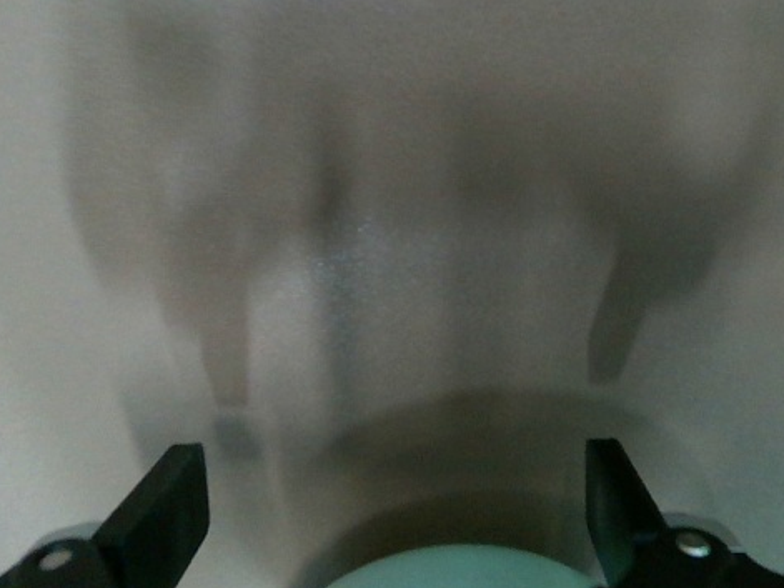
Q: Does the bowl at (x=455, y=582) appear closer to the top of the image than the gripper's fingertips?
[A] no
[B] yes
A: A
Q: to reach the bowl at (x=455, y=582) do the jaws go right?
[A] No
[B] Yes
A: B
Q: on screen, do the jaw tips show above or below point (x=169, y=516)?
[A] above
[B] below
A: A
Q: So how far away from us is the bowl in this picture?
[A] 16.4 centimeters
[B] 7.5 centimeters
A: A
